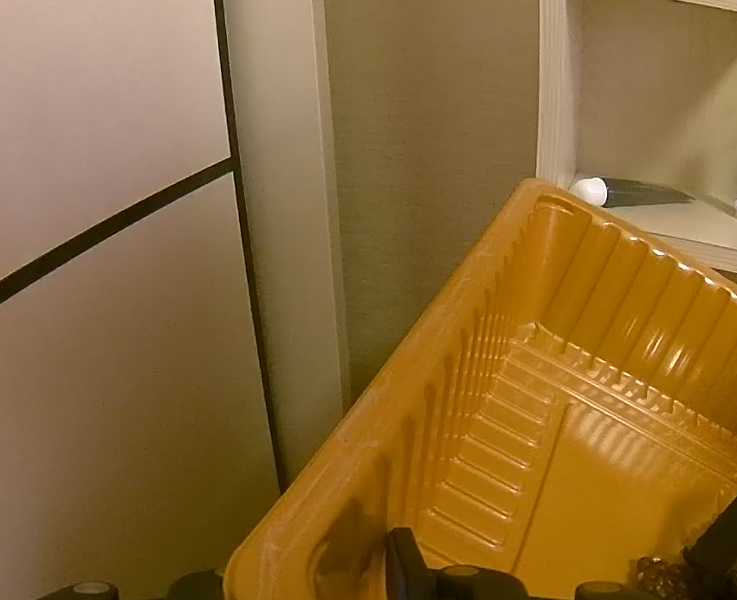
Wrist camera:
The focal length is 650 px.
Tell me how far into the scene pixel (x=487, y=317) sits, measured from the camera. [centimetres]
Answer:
Approximately 20.8 centimetres.
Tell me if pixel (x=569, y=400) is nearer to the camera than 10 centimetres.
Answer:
No.
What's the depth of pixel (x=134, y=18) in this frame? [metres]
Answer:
Approximately 0.312 metres.
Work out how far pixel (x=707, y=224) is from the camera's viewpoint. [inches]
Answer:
Approximately 12.3 inches.
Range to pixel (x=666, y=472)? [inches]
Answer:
Approximately 9.7 inches.
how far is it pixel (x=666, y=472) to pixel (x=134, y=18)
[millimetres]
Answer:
Approximately 346 millimetres.
